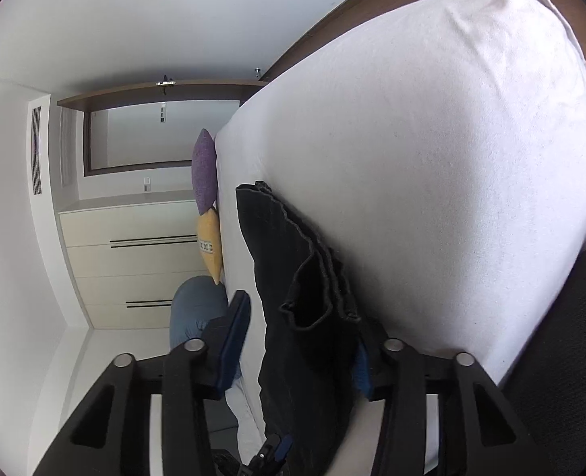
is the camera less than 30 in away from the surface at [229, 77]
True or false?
False.

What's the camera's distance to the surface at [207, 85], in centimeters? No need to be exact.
The surface at [207, 85] sits about 183 cm away.

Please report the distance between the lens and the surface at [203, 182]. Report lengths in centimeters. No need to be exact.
That's 105 cm.

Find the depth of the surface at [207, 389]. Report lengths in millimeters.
Around 64 mm.

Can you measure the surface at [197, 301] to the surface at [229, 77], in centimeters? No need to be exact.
Around 192 cm.

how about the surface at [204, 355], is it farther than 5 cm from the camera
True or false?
True.

